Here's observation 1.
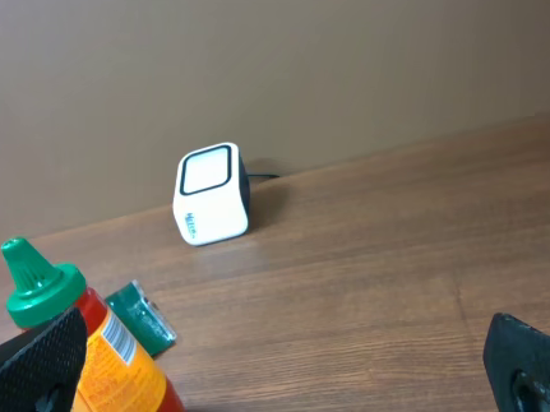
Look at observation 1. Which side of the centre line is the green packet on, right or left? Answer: left
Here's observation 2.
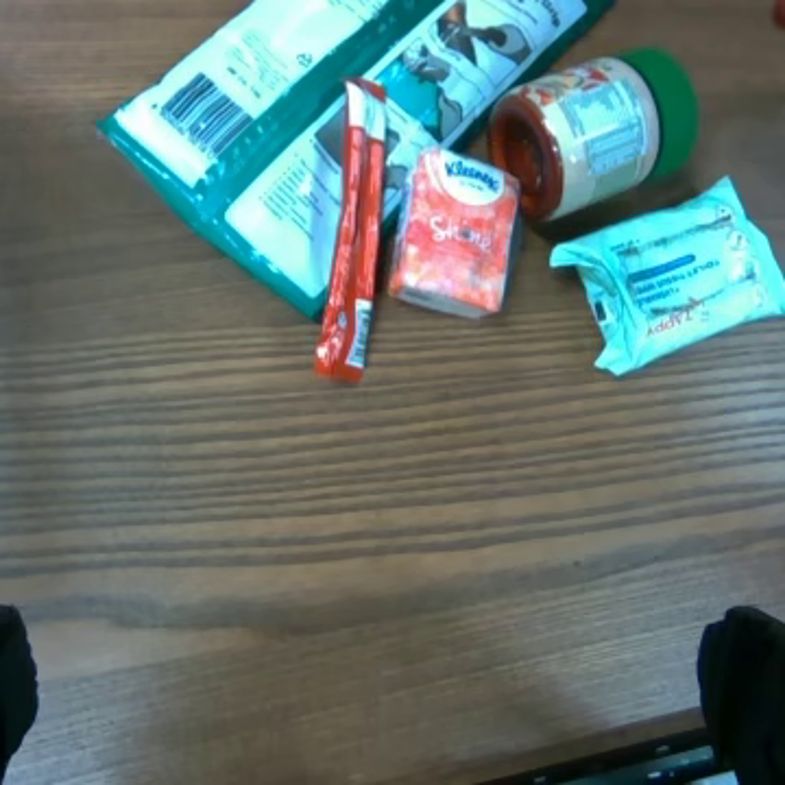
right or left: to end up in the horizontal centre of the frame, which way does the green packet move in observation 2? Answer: right
